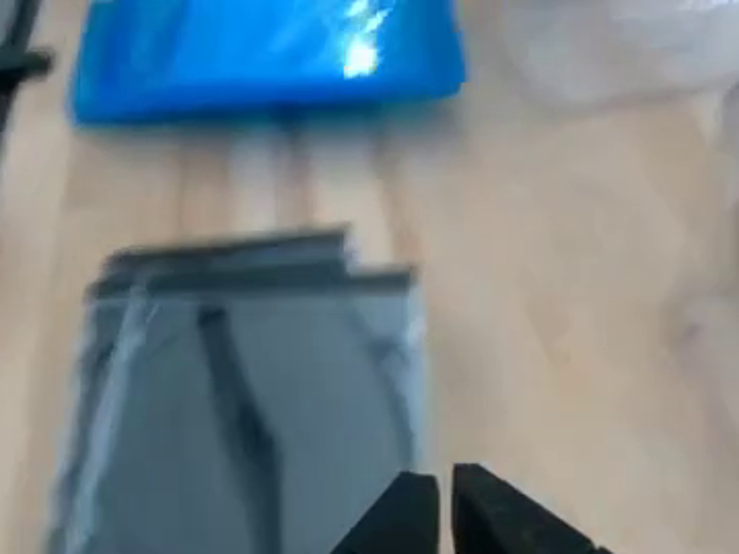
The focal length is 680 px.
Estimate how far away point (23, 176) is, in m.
0.397
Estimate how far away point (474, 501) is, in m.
0.091
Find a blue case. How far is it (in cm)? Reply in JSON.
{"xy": [178, 54], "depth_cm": 40.6}
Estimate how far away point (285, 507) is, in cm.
24.4
